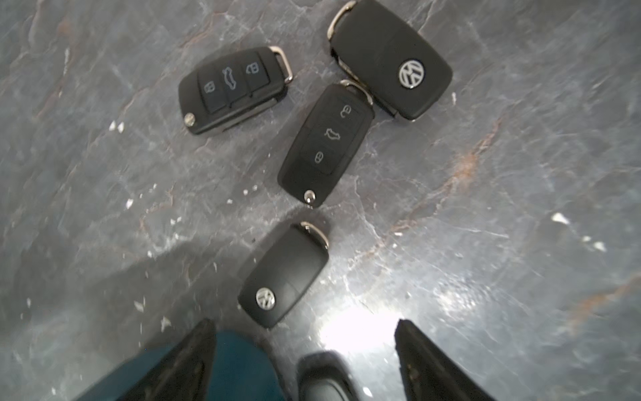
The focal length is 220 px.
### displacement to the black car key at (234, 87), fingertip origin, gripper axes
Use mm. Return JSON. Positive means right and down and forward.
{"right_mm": -43, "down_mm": -85, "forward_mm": 77}

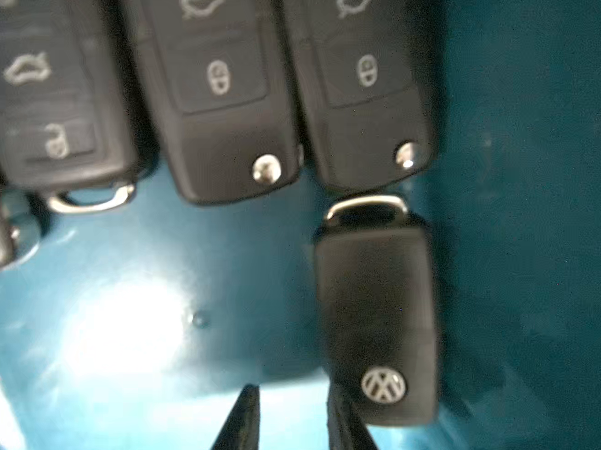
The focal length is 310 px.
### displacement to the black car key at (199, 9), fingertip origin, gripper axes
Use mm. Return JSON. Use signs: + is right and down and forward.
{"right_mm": -21, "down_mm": -96, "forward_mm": 12}

